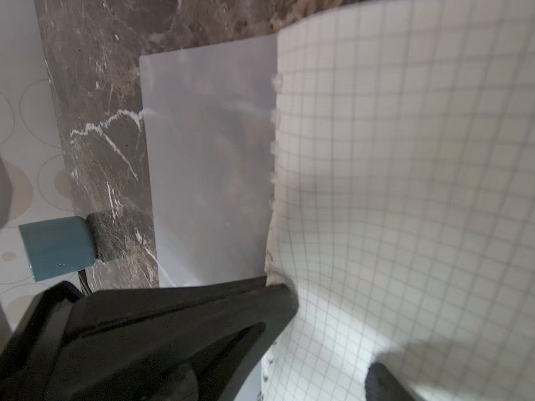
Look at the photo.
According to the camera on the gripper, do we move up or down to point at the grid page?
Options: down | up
up
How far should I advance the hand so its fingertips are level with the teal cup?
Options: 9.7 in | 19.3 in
9.7 in
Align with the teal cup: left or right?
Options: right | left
left
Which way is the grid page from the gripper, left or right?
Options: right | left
right
